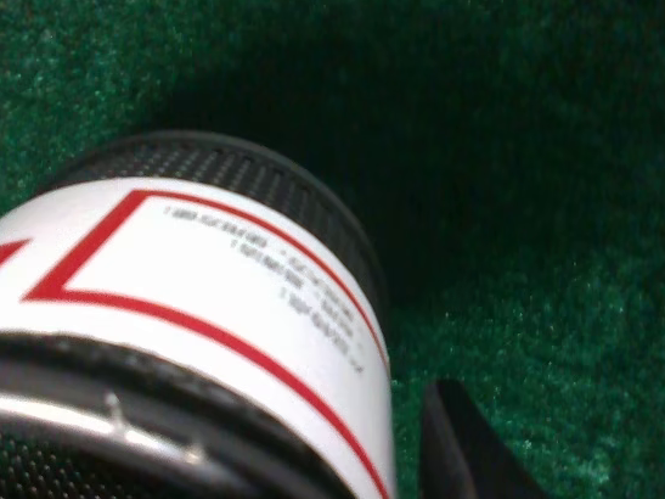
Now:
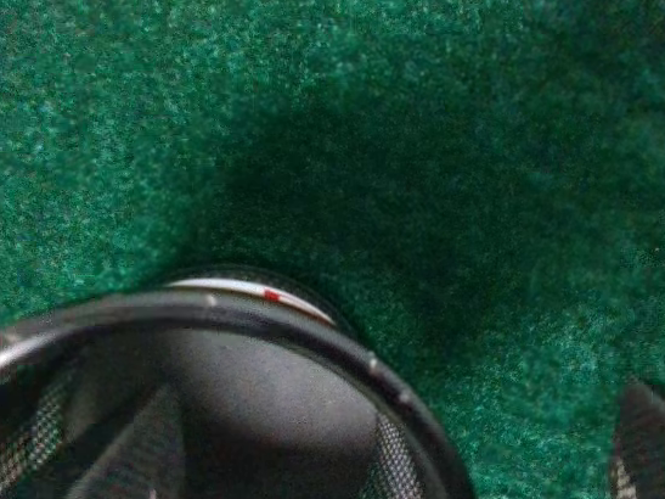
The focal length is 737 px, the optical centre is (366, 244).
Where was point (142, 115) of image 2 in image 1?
[146, 44]
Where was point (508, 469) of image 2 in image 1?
[532, 413]
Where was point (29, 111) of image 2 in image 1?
[28, 40]
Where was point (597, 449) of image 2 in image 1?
[624, 394]
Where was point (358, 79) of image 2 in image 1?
[373, 5]
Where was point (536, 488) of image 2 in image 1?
[560, 433]
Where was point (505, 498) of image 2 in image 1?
[528, 443]
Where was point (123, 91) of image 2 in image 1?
[125, 19]
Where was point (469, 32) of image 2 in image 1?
out of view
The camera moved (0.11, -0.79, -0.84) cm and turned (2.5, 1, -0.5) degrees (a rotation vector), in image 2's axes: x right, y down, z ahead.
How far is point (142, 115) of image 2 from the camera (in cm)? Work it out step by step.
In image 1: (146, 44)
Lens distortion: small
Corrected for the turn = (146, 44) rotated by (-2.5, -1, 0.5) degrees = (136, 75)
Disparity in y = 75 - 115 = -40 px
Pixels from centre = 75 - 244 = -169 px
Depth = (focal length * move down - pixels from centre * move ahead) / disparity = (737 * (-0.79) - (-169) * (-0.84)) / (-40) = (-582.23 - 141.96) / (-40) = -724.19 / (-40) = 18.1 cm
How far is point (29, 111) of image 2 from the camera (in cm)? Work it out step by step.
In image 1: (28, 40)
Lens distortion: small
Corrected for the turn = (28, 40) rotated by (-2.5, -1, 0.5) degrees = (18, 70)
Disparity in y = 70 - 111 = -41 px
Pixels from centre = 70 - 244 = -174 px
Depth = (focal length * move down - pixels from centre * move ahead) / disparity = (737 * (-0.79) - (-174) * (-0.84)) / (-41) = (-582.23 - 146.16) / (-41) = -728.39 / (-41) = 17.8 cm
